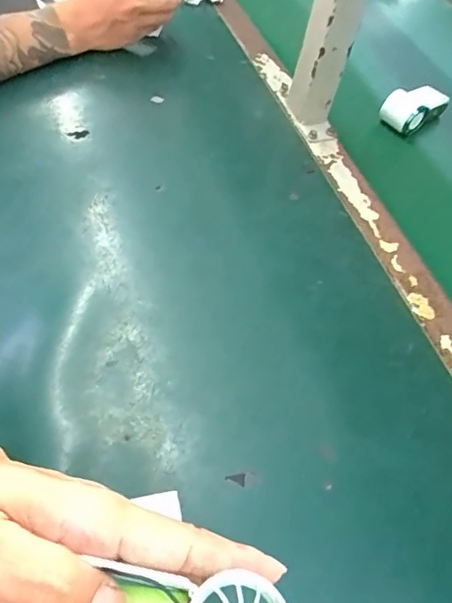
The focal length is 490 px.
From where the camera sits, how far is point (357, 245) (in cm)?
48.2

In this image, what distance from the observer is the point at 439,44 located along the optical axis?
83.2 cm

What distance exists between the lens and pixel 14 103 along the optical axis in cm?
56.9

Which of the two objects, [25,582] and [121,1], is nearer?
[25,582]

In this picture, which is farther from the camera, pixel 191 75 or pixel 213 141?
pixel 191 75

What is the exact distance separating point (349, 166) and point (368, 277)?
0.516 ft

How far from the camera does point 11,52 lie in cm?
56.0

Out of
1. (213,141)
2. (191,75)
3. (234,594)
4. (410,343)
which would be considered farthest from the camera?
(191,75)

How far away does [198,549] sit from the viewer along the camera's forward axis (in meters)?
0.199

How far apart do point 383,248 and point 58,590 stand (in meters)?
0.410

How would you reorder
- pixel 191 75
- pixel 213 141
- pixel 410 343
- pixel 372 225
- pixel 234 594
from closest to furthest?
pixel 234 594 < pixel 410 343 < pixel 372 225 < pixel 213 141 < pixel 191 75

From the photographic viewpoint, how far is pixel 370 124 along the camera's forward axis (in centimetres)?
63.1

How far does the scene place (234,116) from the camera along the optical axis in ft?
1.928

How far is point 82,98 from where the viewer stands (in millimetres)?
606

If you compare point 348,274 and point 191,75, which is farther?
point 191,75

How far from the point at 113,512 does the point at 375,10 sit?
1007mm

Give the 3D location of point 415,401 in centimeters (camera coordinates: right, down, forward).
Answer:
(15.0, 7.9, 39.8)

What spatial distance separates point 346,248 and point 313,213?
0.169 feet

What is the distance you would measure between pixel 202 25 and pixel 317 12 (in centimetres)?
27.5

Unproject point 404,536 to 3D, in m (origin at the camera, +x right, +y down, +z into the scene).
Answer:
(0.119, 0.157, 0.336)

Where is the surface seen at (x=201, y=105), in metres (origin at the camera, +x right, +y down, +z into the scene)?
(-0.030, -0.243, 0.598)

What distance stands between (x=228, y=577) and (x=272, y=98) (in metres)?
0.561

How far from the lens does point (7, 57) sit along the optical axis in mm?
557
